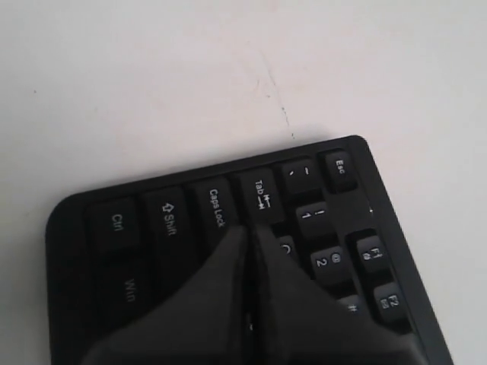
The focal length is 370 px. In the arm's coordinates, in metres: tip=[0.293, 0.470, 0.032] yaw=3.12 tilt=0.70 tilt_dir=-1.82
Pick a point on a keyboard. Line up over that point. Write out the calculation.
Keyboard: at (125, 243)
Spot straight below the gripper: (225, 277)
Offset right in the image ≈ -0.040 m
Offset up in the image ≈ 0.011 m
Image right, in the arm's axes = (cos(yaw), sin(yaw)) = (cos(3.12), sin(3.12)) = (-1.000, 0.022)
Image up, in the arm's axes = (-sin(yaw), cos(yaw)) = (-0.022, -1.000)
Move = offset right * image right + offset up * image up = -0.040 * (-1.000, 0.022) + 0.011 * (-0.022, -1.000) = (0.040, -0.012) m
New position = tip + move = (0.293, 0.470) + (0.040, -0.012) = (0.333, 0.458) m
Distance to move = sqrt(0.040^2 + (-0.012)^2) = 0.042 m
Already lined up (within 0.02 m)? 0.042 >= 0.02, so no
